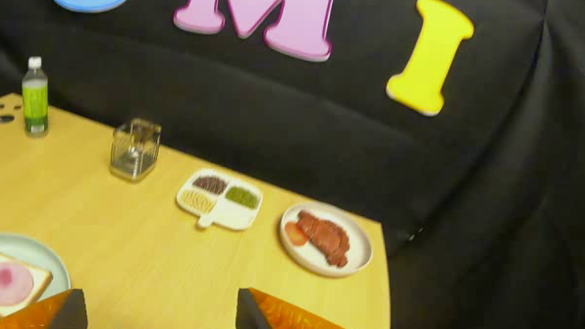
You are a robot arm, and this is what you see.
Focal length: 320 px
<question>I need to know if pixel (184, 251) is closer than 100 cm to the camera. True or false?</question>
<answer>true</answer>
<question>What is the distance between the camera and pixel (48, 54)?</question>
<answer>66.0 cm</answer>
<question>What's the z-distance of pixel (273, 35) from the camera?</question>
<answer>63.0 cm</answer>
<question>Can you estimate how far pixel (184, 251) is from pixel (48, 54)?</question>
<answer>74.4 cm</answer>
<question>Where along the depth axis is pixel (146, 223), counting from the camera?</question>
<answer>50.0 cm</answer>
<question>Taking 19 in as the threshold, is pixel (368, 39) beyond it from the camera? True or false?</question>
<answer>true</answer>
